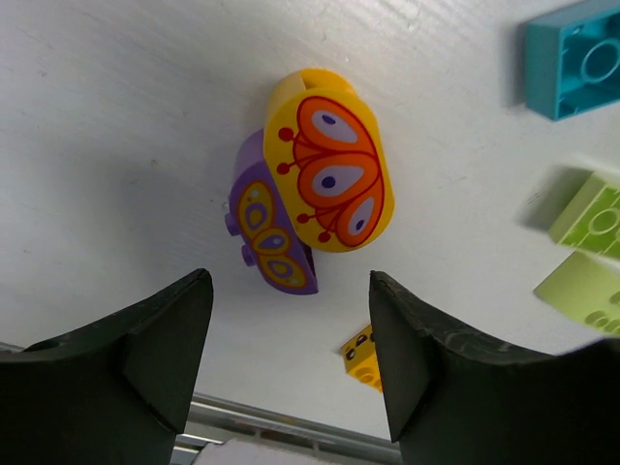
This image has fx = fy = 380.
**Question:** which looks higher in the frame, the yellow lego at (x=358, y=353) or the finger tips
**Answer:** the finger tips

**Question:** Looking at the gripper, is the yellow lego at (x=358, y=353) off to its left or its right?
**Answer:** right

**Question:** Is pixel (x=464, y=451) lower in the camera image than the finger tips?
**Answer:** yes

